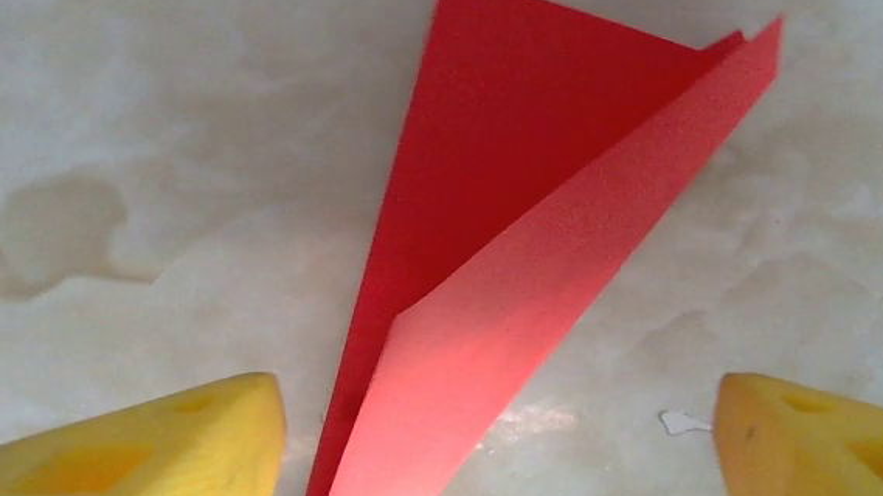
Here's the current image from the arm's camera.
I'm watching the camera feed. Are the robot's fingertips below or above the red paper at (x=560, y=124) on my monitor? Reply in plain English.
The robot's fingertips appear below the red paper at (x=560, y=124) in the picture.
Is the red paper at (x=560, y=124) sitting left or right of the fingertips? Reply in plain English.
Confirmed: right.
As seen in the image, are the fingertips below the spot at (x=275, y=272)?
Yes.
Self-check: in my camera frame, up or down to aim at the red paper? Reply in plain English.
That's a move up.
